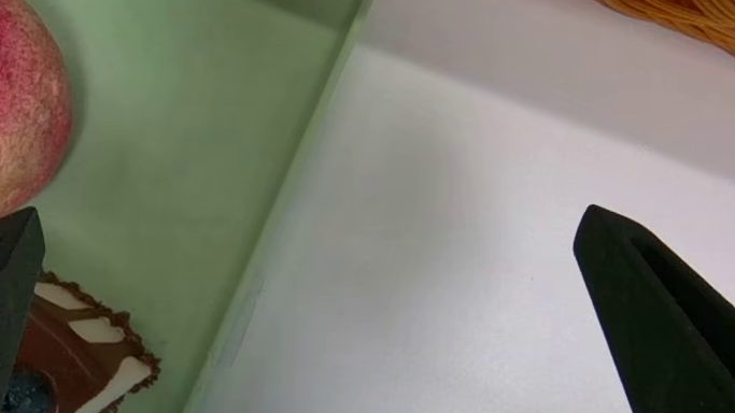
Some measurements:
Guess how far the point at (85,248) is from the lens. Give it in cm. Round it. 22 centimeters
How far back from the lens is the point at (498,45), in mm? 245 millimeters
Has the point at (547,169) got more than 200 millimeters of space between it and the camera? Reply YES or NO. YES
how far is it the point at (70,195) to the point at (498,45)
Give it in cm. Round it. 15 centimeters
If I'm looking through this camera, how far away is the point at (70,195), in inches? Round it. 9 inches
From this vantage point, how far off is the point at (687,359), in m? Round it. 0.09 meters
